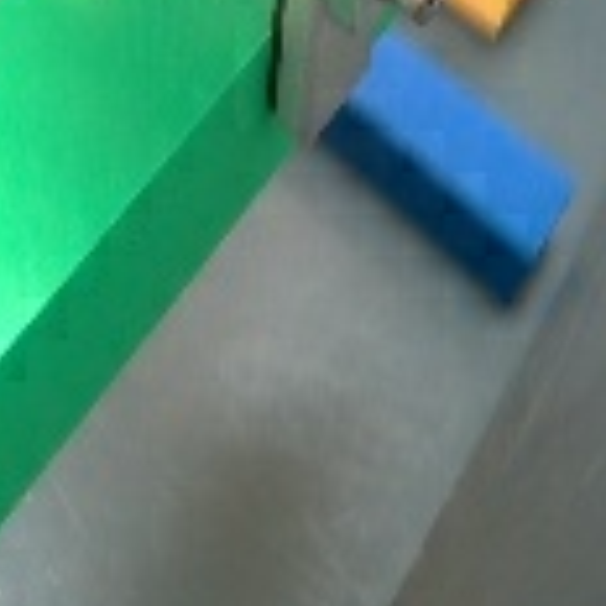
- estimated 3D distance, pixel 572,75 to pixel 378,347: 15.7cm.
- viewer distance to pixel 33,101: 11.2cm.
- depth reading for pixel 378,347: 36.7cm.
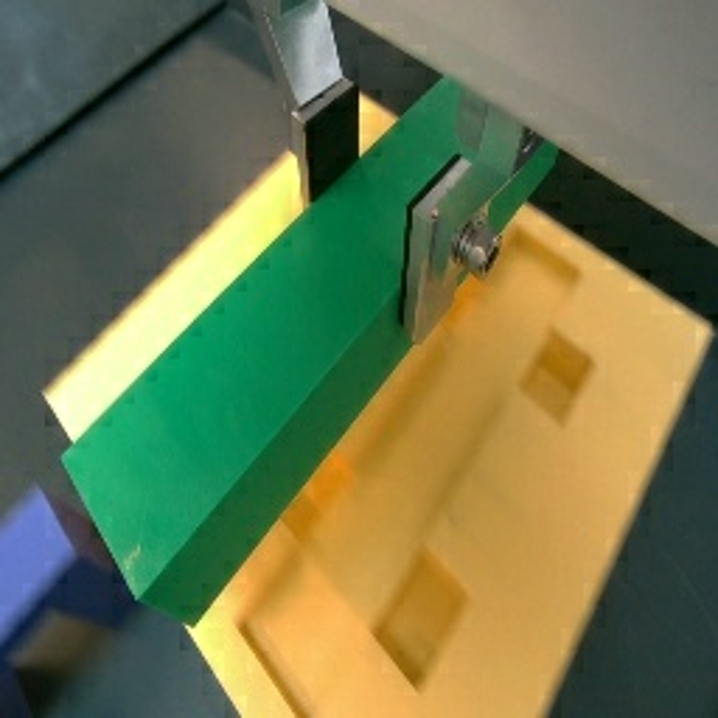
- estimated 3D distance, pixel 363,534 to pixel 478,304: 10.8cm.
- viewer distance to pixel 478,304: 22.9cm.
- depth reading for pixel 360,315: 12.3cm.
